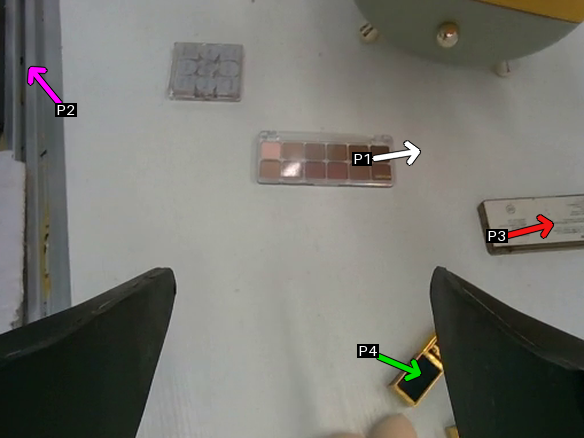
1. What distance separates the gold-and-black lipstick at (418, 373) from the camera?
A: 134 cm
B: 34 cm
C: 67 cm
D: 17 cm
B
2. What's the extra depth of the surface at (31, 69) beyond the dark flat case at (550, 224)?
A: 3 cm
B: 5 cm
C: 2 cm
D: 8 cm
D
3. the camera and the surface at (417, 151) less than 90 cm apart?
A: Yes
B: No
A
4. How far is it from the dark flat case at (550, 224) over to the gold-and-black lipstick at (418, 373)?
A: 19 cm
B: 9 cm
A
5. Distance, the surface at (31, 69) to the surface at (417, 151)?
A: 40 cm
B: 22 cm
A
